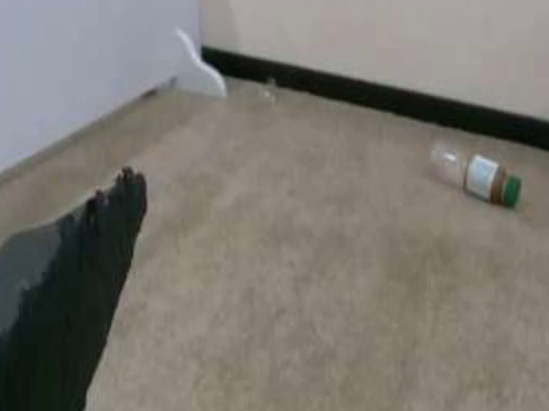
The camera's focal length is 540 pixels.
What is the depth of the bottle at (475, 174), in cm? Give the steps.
True size ≈ 17.9 cm
Endpoints: (430, 155), (519, 193)
Apparent size = √((519 − 430)² + (193 − 155)²) = 97 px
Distance = focal length × true size / apparent size = 540 × 17.9 / 97 = 99.6 cm
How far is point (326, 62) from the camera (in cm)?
128.2
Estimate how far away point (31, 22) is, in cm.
92.0
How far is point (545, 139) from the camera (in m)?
1.123
